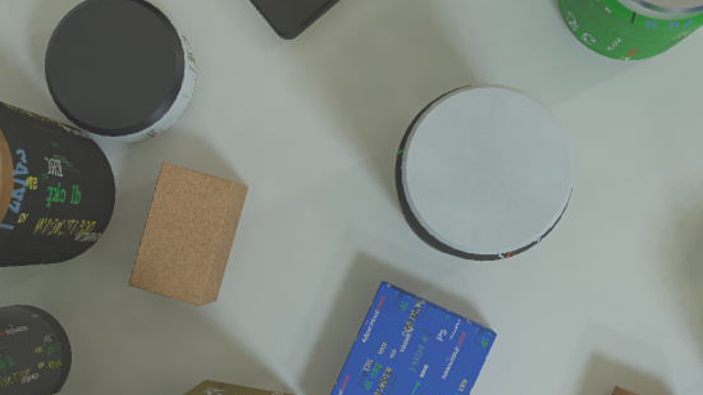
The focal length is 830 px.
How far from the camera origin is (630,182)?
505 mm

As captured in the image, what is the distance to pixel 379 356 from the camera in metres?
0.480

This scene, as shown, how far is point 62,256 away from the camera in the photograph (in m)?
0.494

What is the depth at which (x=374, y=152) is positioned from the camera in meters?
0.516

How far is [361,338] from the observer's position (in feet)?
1.580

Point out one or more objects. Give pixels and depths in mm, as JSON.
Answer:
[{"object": "box", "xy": [407, 377], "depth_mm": 479}, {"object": "can", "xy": [119, 68], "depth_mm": 494}]

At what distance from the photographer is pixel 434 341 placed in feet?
1.571

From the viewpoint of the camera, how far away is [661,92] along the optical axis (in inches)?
19.95

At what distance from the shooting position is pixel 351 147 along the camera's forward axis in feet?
1.697

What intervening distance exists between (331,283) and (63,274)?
0.170m

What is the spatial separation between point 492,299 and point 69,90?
0.282 metres

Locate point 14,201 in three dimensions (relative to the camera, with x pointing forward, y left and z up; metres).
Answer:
(0.396, 0.160, -0.002)

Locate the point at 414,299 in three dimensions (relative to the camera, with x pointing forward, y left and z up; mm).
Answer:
(481, -36, -60)
